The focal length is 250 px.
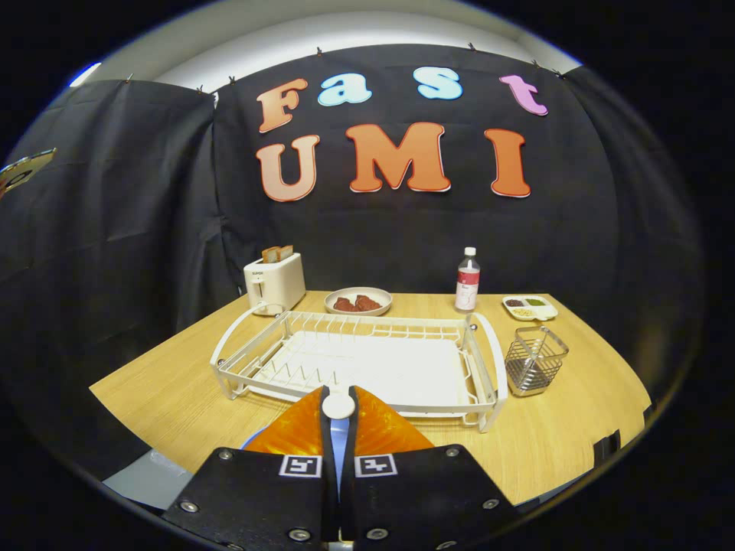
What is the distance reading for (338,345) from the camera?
47.1 cm

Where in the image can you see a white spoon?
(338, 406)

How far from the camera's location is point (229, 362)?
301 mm

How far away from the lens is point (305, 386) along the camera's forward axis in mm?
342

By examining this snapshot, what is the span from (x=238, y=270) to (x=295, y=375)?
0.741 m

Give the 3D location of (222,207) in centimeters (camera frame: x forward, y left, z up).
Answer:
(86.4, 57.9, 33.1)

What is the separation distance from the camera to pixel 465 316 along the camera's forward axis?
2.023 feet

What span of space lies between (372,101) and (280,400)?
3.411 feet

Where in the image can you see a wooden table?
(576,428)

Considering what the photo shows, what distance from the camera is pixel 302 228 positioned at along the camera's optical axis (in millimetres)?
889

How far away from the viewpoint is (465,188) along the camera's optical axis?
0.737 meters

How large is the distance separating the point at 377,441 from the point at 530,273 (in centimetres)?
88.9

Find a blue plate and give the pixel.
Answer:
[338, 452]

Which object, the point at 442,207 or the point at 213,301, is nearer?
the point at 442,207

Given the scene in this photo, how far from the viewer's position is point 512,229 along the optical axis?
2.412 feet

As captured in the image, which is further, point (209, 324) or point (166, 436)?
point (209, 324)

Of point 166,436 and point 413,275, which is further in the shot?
point 413,275

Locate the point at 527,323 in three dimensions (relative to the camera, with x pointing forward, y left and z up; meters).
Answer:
(0.530, -0.410, -0.130)

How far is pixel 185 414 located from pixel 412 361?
38.6cm

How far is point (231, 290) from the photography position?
0.940m
